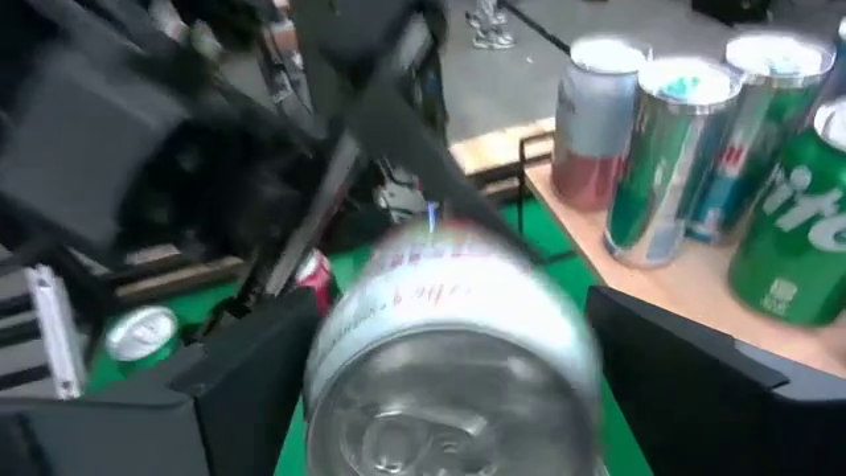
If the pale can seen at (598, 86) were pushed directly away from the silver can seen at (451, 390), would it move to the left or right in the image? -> Right.
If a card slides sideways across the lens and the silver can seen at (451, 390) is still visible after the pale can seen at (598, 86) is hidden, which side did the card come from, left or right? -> Right.
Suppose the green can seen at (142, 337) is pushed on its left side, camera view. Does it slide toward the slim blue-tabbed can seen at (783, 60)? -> Yes.
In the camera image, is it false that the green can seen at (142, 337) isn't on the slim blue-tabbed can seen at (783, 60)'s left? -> Yes.
